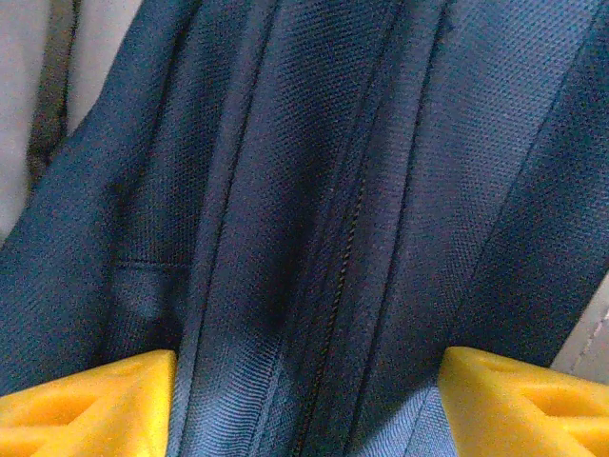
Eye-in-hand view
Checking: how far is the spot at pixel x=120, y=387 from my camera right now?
Roughly 7.0 cm.
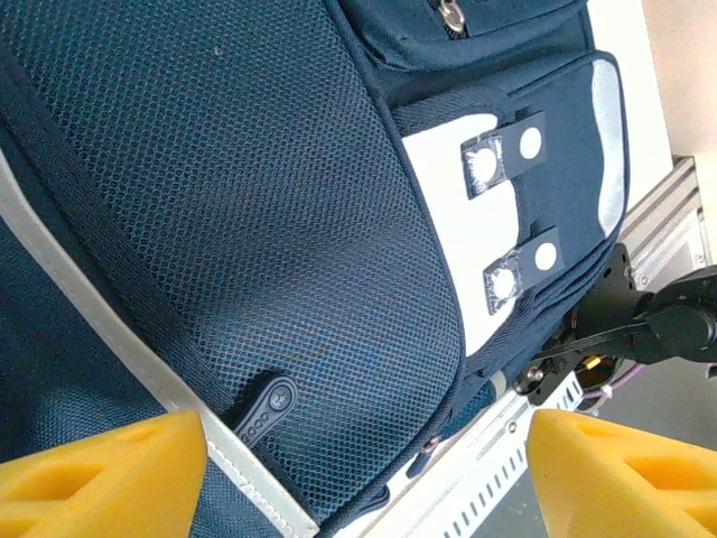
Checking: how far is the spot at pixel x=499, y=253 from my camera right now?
Roughly 21.4 cm.
